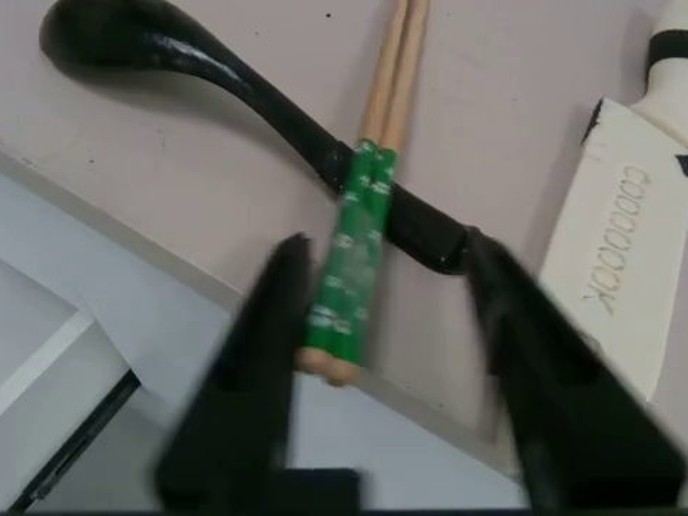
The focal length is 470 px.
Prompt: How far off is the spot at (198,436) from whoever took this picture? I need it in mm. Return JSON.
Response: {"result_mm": 69}

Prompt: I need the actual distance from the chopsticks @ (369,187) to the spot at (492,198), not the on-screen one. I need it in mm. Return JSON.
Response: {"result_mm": 58}

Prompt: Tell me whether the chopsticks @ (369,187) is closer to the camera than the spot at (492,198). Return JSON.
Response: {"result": true}

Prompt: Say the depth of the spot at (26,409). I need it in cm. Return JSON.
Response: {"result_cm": 38.2}

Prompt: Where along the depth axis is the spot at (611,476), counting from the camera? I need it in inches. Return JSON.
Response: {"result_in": 2.4}

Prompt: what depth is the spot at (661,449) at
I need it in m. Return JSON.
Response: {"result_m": 0.065}

